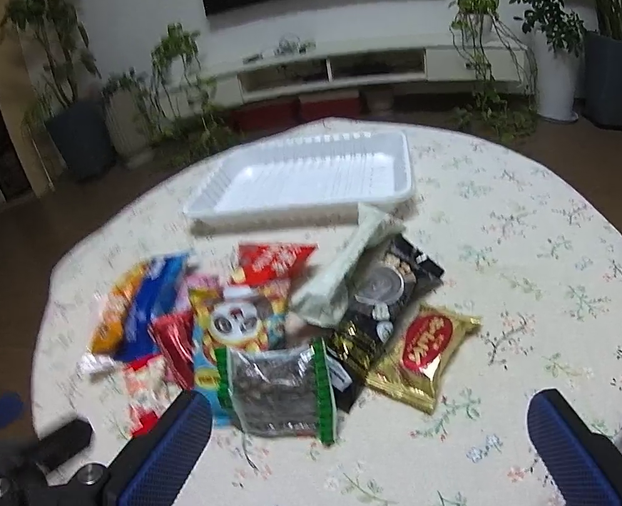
depth check: pixel (594, 315) beyond pixel (380, 94)? (yes/no)
=> No
the depth at pixel (154, 342)? Answer in a sentence.
=> The distance from the camera to pixel (154, 342) is 30.1 centimeters.
Judging from the image, how far is pixel (573, 136) from pixel (373, 89)? Answer in a sentence.
=> Pixel (573, 136) and pixel (373, 89) sit about 114.6 centimeters from each other.
Determine whether pixel (373, 89) is located at a distance greater than 100 centimeters from the camera. (yes/no)
=> Yes
i need the depth for pixel (573, 136)
Answer in a sentence.
=> In camera coordinates, pixel (573, 136) has a depth of 166.1 centimeters.
